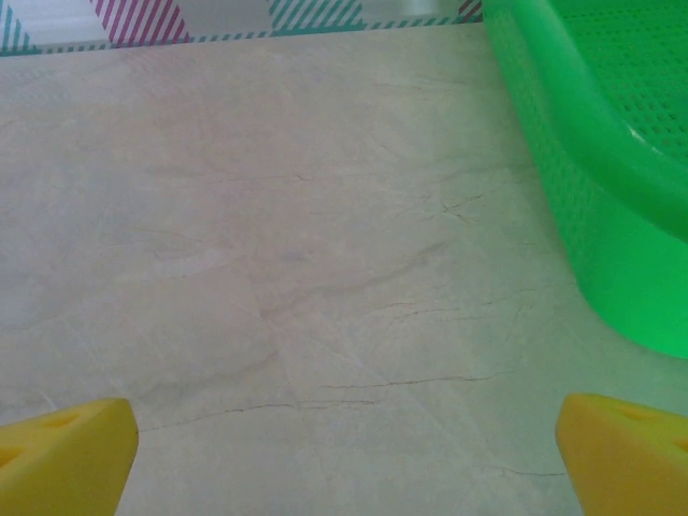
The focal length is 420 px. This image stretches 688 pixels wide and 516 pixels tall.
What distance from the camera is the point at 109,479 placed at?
0.276 feet

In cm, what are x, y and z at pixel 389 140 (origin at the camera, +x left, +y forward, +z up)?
(-3.2, 26.2, 7.4)

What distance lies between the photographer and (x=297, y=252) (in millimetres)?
213

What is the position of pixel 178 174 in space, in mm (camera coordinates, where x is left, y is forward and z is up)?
(101, 265, 53)

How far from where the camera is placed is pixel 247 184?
25.1 centimetres

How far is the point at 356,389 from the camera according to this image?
0.166 m

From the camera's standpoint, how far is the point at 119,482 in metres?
0.088

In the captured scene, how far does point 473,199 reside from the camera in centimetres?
22.3

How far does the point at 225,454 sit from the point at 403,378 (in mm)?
73

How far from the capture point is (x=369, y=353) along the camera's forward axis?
6.87 inches

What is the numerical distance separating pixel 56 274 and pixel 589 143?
24.6 centimetres

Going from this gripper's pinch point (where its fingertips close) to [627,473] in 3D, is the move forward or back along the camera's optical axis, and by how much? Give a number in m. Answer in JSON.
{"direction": "back", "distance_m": 0.021}

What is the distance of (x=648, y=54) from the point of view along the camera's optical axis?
0.912 ft

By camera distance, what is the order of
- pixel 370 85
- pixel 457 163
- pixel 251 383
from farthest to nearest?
pixel 370 85
pixel 457 163
pixel 251 383

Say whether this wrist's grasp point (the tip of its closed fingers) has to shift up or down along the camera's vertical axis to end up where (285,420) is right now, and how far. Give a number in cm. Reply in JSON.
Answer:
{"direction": "down", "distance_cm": 2.7}

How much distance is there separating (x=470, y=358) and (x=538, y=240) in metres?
0.073

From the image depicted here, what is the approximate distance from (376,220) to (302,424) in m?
0.108

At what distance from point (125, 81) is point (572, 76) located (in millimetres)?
360

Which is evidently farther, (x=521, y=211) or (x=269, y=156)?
(x=269, y=156)

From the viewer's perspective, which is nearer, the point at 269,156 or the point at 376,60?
the point at 269,156

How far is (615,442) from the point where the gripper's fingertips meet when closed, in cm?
5.1

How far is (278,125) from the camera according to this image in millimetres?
287

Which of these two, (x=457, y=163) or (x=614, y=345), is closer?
(x=614, y=345)

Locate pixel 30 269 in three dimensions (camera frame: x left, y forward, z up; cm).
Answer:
(16.8, 22.8, -0.5)

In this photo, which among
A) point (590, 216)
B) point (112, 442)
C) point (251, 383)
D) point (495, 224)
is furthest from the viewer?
point (495, 224)

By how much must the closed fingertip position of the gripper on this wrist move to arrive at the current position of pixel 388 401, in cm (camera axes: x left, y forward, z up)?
(-1.7, 6.8, -1.9)

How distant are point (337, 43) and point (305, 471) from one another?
328 millimetres
